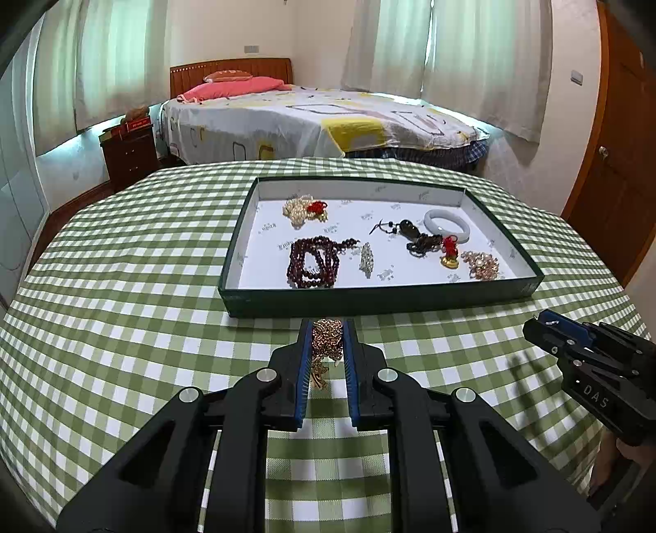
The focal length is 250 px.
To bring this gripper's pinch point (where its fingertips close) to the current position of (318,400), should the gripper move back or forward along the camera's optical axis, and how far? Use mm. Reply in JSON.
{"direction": "forward", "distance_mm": 20}

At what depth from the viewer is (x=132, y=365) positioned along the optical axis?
0.479 feet

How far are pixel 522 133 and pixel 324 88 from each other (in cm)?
185.2

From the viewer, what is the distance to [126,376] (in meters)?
0.138

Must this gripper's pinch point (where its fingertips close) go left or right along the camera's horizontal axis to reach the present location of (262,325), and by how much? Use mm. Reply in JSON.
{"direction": "left", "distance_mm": 53}

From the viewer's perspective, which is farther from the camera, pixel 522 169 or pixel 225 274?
pixel 522 169

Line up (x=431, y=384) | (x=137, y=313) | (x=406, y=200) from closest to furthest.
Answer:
(x=431, y=384), (x=137, y=313), (x=406, y=200)

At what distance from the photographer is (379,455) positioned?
0.122 m

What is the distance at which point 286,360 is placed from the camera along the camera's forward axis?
0.090 meters

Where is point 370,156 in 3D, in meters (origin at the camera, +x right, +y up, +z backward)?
(0.116, 0.297, -0.645)

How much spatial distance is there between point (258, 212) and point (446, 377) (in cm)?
28.2

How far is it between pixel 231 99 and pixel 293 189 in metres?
1.484

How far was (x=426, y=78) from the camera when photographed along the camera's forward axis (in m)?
1.374

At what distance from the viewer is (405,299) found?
0.196 meters

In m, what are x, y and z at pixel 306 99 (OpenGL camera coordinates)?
(-0.110, 0.806, -1.040)

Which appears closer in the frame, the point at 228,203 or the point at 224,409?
the point at 224,409

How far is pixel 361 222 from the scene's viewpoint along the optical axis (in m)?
0.312

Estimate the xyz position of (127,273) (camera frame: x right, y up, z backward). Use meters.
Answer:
(-0.227, -0.010, -0.219)

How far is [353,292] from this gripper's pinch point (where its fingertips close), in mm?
58

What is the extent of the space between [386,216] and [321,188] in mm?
98

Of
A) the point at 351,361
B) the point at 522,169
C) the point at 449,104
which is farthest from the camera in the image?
the point at 449,104

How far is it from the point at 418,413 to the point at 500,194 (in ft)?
2.187

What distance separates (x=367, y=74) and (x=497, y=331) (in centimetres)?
214.4

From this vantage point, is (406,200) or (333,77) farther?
(333,77)

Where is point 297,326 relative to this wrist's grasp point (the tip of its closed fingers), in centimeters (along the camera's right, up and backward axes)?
(-2.5, -1.4, -6.5)

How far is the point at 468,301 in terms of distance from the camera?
0.694 ft

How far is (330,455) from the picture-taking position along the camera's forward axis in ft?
0.402
